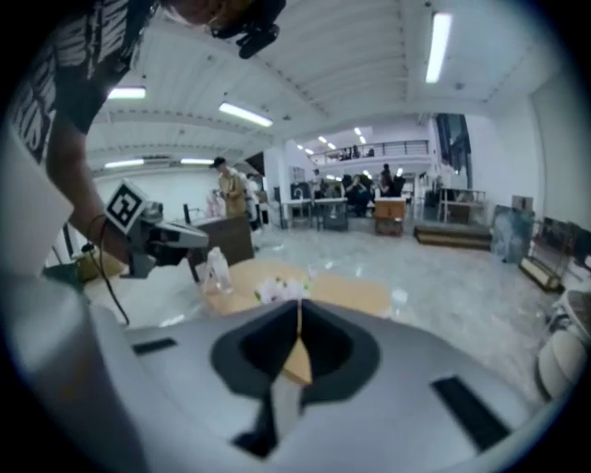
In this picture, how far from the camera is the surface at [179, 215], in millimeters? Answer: It's about 4732 mm away.
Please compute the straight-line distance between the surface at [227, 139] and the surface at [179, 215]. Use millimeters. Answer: Approximately 3702 mm.
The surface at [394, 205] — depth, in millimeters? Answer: The camera is 2400 mm from the surface at [394, 205].
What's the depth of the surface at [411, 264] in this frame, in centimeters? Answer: Estimated at 149 cm.
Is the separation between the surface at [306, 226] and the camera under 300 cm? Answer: No
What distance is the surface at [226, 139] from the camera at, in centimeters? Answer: Roughly 356 cm.
